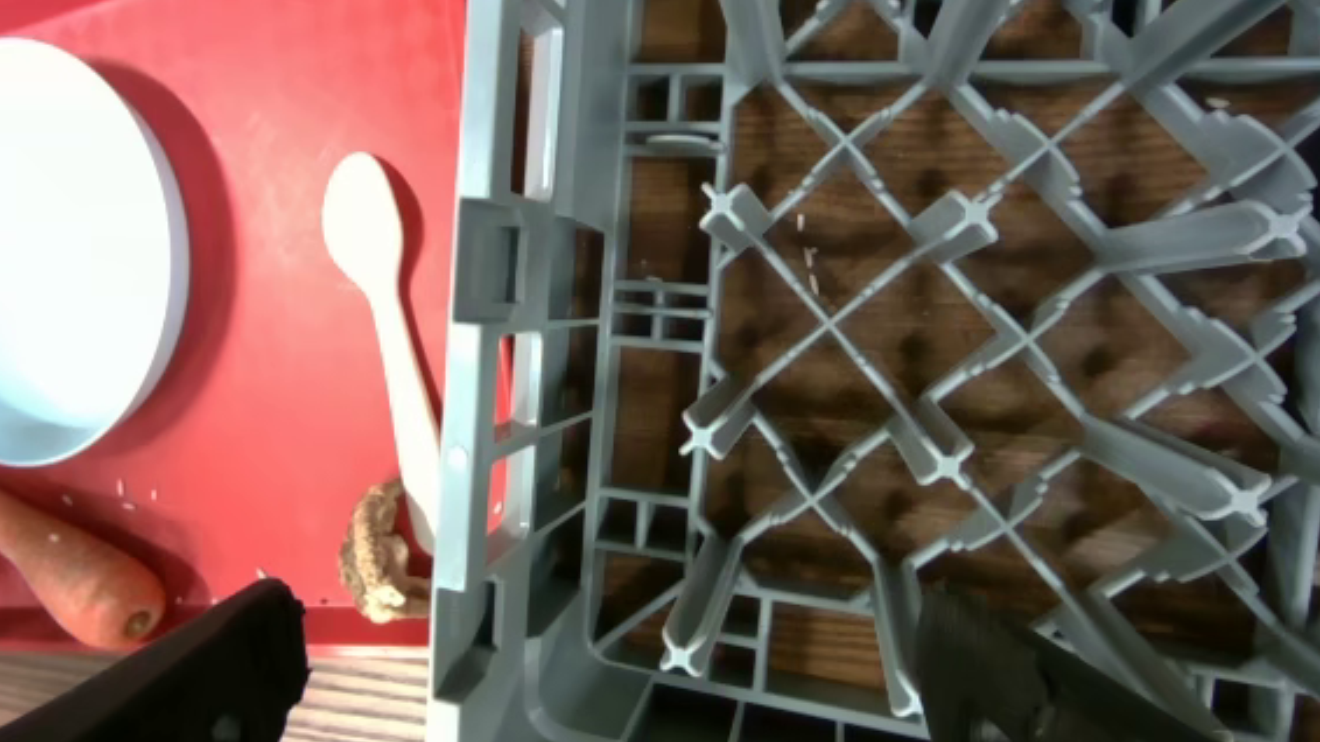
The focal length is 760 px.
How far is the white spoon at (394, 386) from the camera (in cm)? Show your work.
Real size ≈ 15.7 cm
Edges: (348, 156), (427, 552)
Size in the image = √((427 - 348)² + (552 - 156)²) = 404 px
Depth = focal length × real size / size in the image = 760 × 15.7 / 404 = 29.5 cm
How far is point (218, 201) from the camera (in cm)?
31.9
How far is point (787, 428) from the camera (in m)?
0.258
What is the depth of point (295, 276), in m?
0.310
